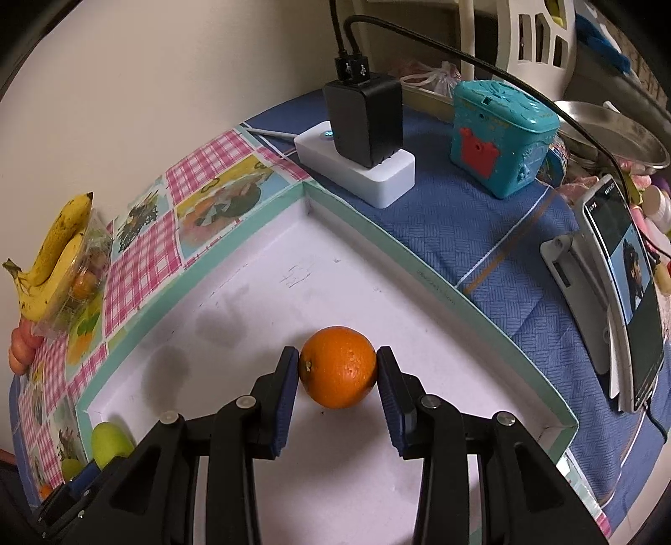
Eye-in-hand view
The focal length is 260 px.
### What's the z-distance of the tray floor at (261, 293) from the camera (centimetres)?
~16.8 cm.

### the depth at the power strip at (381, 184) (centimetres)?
~17.4 cm.

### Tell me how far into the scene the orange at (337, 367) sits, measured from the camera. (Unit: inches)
~3.9 in.

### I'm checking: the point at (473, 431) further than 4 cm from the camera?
Yes.

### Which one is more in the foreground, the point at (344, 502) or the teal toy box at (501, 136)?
The point at (344, 502).

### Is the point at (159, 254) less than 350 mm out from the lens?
Yes.

